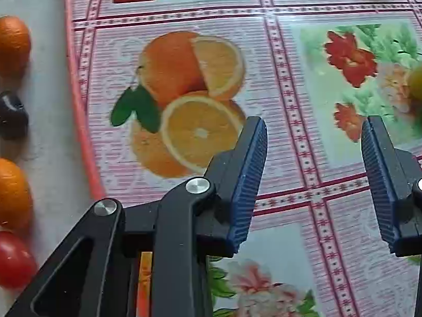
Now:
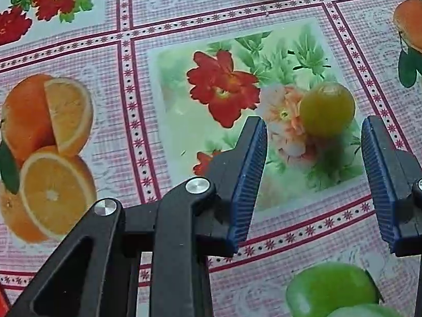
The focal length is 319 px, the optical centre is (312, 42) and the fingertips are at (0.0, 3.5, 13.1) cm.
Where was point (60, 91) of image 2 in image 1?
[210, 47]
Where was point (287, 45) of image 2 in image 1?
[393, 35]
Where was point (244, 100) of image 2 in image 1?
[367, 69]
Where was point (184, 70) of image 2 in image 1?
[322, 43]
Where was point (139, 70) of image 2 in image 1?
[285, 38]
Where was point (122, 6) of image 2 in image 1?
out of view
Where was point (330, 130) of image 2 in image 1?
out of view
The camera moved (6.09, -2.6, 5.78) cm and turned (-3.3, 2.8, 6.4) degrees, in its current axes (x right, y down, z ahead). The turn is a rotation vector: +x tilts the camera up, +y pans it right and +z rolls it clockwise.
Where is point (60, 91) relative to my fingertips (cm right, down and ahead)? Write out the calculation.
In image 1: (210, 47)
Lens distortion: too large to triangulate
Depth ≈ 12.8 cm
Right of the camera ≈ -13.3 cm
Down from the camera ≈ 2.6 cm
Offset = (right, down, depth) - fingertips = (-13.3, 2.6, 12.8) - (0.0, 3.5, 13.1) = (-13.3, -0.9, -0.3) cm
Is that point where the fingertips would close? no
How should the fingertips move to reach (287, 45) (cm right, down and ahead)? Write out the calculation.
In image 1: (393, 35)
Lens distortion: small
Corrected for the turn = (393, 35) rotated by (3.3, -2.8, -6.4) degrees = (375, 9)
Parallax in x = 375 - 287 = 88 px
Pixels from centre = 375 - 312 = 63 px
Depth = (focal length * move right - pixels from centre * move ahead) / parallax = (319 * 6.09 - 63 * 5.78) / 88 = (1942.71 - 364.14) / 88 = 1578.57 / 88 = 17.9 cm
Right of the camera = (x - centre x) * depth / focal length = (287 - 312) * 17.9 / 319 = -1.4 cm
Down from the camera = (y - centre y) * depth / focal length = (45 - 42) * 17.9 / 319 = 0.2 cm
Offset = (right, down, depth) - fingertips = (-1.4, 0.2, 17.9) - (0.0, 3.5, 13.1) = (-1.4, -3.3, 4.8) cm
Is that point where the fingertips would close? no
